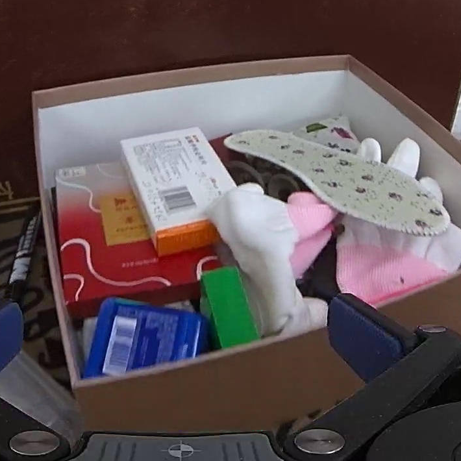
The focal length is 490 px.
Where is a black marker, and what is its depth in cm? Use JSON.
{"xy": [23, 256], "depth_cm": 38.0}
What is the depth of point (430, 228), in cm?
27.1
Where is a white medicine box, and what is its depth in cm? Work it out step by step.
Location: (176, 179)
Opposite edges: (139, 202), (226, 168)
Size in pixels = √((226 - 139)² + (202 - 168)²) = 93 px
True size ≈ 7.0 cm
Depth = focal length × true size / size in pixels = 490 × 7.0 / 93 = 36.9 cm
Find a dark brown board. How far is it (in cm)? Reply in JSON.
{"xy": [60, 36], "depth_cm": 37.3}
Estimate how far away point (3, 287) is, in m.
0.368
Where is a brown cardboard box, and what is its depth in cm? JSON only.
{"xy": [287, 381], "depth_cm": 23.4}
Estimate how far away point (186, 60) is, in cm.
41.7
